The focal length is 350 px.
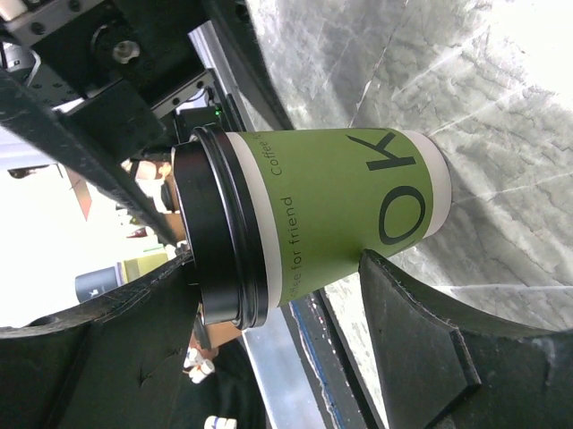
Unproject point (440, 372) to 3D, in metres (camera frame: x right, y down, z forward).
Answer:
(0.028, 0.031, 0.067)

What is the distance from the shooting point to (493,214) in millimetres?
150

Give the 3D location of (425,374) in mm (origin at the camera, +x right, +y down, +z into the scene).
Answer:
(28, 35, 75)

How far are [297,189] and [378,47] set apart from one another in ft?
0.379

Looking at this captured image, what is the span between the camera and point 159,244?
2646 mm

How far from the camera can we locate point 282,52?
312mm

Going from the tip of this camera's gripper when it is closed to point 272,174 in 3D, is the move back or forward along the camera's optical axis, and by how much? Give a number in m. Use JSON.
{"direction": "back", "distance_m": 0.022}

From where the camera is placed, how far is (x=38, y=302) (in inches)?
95.44

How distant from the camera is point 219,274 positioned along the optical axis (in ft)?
0.387

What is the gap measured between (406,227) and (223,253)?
0.083m

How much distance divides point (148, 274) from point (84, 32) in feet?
0.488

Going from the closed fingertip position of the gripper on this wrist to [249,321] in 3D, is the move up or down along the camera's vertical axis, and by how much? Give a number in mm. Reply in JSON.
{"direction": "down", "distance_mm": 21}

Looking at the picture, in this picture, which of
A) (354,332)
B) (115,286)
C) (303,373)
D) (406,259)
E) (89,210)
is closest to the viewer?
(406,259)

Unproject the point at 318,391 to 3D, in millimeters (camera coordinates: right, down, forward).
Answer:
(28, 206, 403)

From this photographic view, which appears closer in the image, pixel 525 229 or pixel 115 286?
pixel 525 229

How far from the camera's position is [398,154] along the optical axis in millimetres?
157

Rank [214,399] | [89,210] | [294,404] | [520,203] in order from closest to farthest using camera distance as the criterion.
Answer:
1. [520,203]
2. [294,404]
3. [214,399]
4. [89,210]

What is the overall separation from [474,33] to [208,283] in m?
0.142

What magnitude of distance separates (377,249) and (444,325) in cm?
8.0

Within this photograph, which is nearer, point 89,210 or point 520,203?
point 520,203

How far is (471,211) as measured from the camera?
16.1cm

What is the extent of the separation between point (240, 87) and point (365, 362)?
23.6cm

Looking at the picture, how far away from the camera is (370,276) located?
128mm

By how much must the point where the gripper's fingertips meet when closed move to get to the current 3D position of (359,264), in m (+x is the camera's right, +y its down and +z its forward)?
(0.033, 0.004, 0.000)

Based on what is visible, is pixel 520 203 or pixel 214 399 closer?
pixel 520 203

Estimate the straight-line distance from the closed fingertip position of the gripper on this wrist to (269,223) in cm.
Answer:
3.2

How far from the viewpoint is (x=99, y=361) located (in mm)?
70
